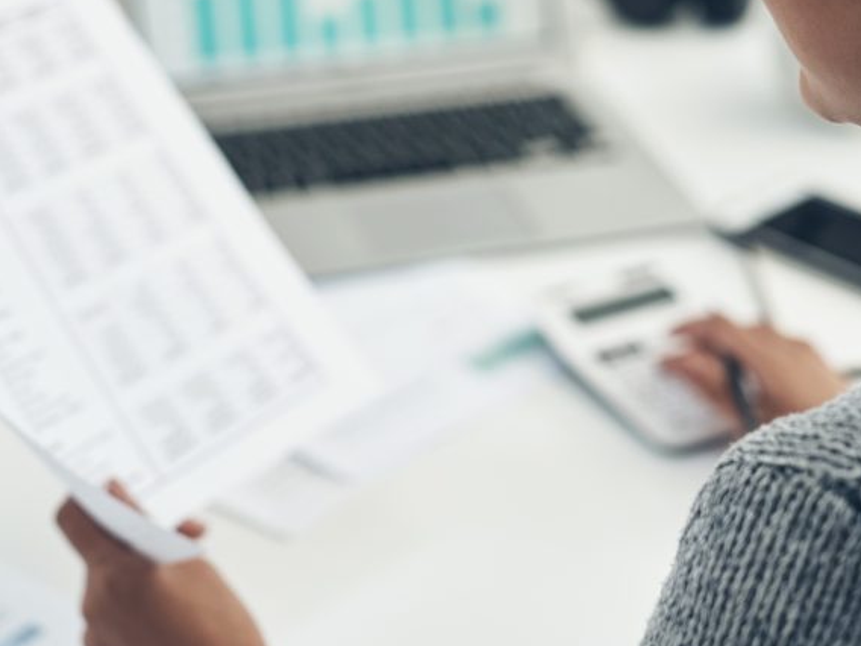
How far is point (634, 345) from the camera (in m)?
1.129
